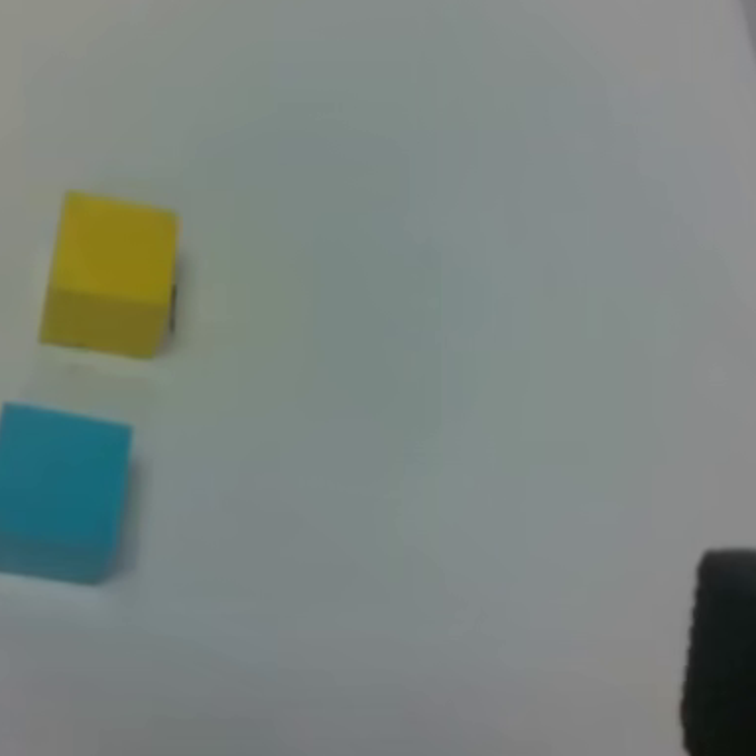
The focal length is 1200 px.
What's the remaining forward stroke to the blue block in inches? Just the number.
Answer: 8.3
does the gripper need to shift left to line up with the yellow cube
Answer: yes
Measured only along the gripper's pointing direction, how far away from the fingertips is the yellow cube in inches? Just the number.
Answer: 10.3
